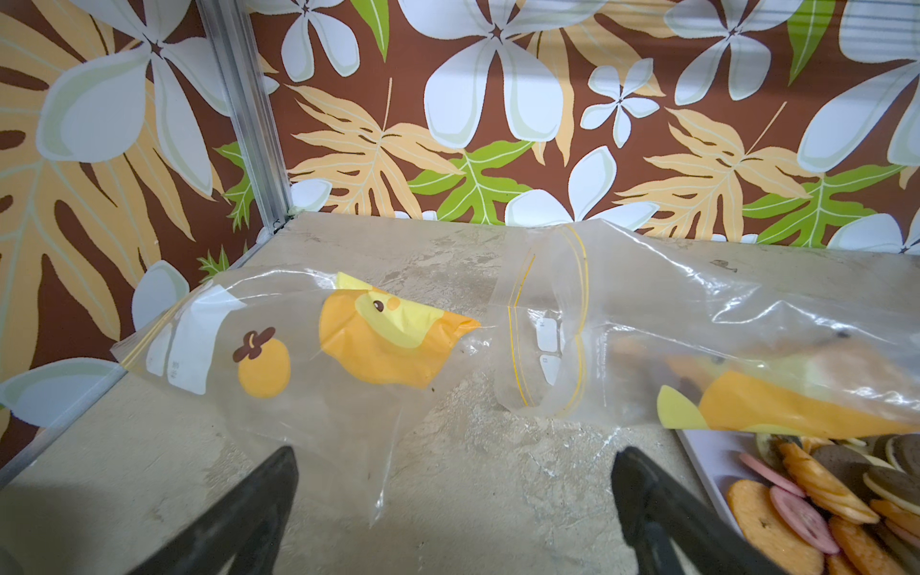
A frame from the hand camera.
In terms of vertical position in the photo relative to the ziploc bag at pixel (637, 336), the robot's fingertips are further down.
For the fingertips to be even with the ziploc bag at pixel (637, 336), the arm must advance 0.094 m.
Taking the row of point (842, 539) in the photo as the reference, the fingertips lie above it.
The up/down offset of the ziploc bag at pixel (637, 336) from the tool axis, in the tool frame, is 0.023 m down.
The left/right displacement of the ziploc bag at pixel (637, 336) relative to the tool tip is 0.106 m right.
